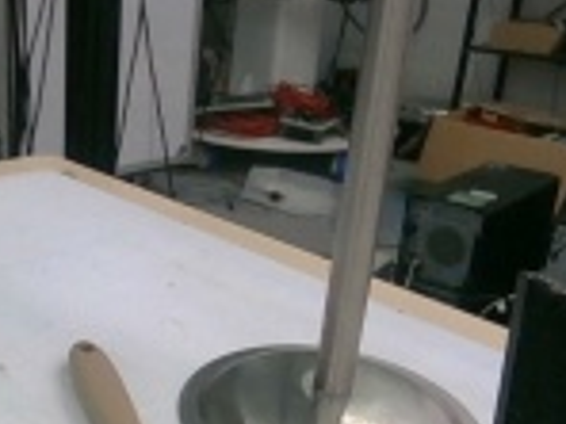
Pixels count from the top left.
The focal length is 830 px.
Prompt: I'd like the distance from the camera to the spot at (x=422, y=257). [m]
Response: It's 1.86 meters away.

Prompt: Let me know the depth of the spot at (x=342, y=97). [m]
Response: 3.44 meters.

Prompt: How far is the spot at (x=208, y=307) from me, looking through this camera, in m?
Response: The depth is 0.54 meters.

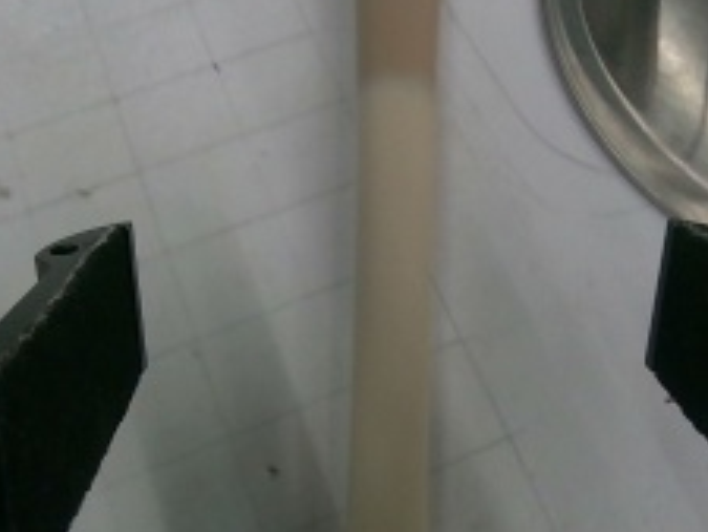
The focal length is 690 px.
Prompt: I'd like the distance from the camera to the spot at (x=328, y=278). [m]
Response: It's 0.14 meters away.

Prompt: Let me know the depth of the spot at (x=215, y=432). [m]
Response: 0.13 meters.

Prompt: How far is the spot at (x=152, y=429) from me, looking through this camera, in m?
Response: The depth is 0.13 meters.

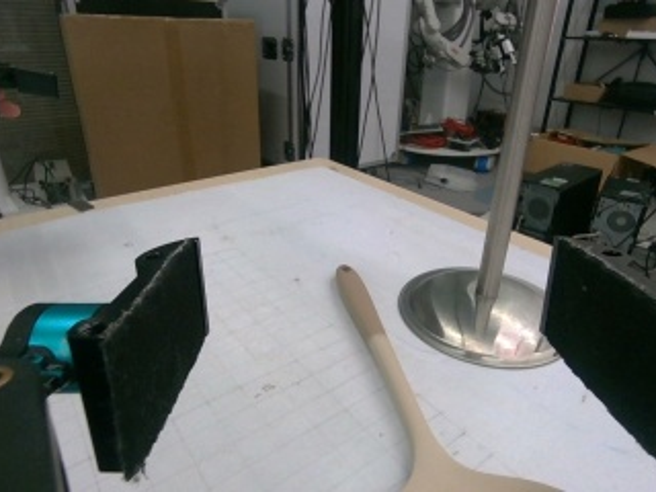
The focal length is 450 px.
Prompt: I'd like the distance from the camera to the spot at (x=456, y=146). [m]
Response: It's 2.92 meters away.

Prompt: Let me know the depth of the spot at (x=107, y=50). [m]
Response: 1.74 meters.

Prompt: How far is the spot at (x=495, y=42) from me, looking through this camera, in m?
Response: The depth is 3.06 meters.

